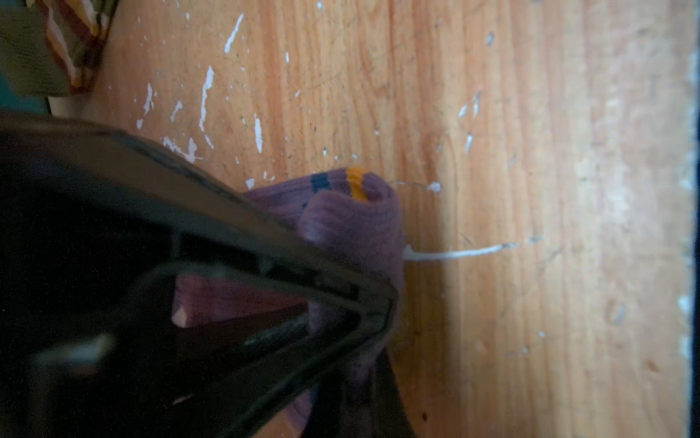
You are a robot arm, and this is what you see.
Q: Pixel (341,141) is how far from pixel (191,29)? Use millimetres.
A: 112 mm
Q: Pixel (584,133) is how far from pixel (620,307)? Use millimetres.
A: 43 mm
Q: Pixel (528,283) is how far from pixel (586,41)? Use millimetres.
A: 61 mm
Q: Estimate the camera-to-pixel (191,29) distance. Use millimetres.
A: 132 mm
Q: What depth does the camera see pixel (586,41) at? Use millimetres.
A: 61 mm
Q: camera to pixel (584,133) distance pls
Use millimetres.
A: 63 mm
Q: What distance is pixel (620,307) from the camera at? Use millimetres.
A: 64 mm
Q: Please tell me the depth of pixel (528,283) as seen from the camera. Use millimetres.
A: 73 mm
